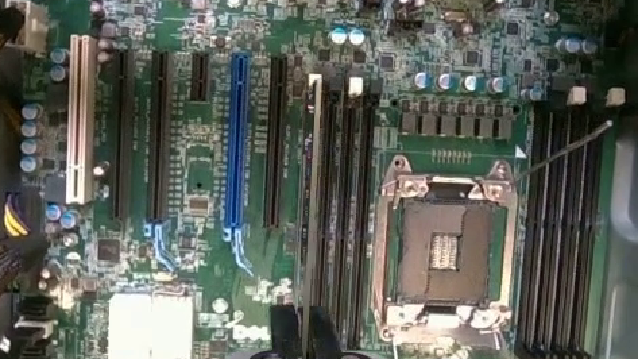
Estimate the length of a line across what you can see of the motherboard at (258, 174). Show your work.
Actual size ≈ 31.8 cm
Edges: (22, 172), (608, 178)
Size in pixels = √((608 − 22)² + (178 − 172)²) = 586 px
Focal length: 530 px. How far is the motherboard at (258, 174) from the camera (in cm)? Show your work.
Distance = focal length × actual size ÷ size in pixels = 530 × 31.8 ÷ 586 = 28.8 cm
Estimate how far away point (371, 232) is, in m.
0.288
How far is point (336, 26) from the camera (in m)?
0.281
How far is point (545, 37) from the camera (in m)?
0.283
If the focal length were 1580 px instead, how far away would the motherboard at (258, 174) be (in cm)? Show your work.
Distance = focal length × actual size ÷ size in pixels = 1580 × 31.8 ÷ 586 = 85.7 cm
